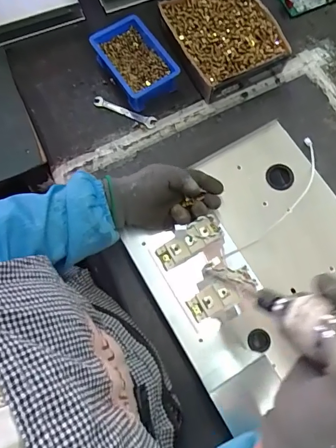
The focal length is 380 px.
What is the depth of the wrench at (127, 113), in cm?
68.3
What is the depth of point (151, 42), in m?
0.656
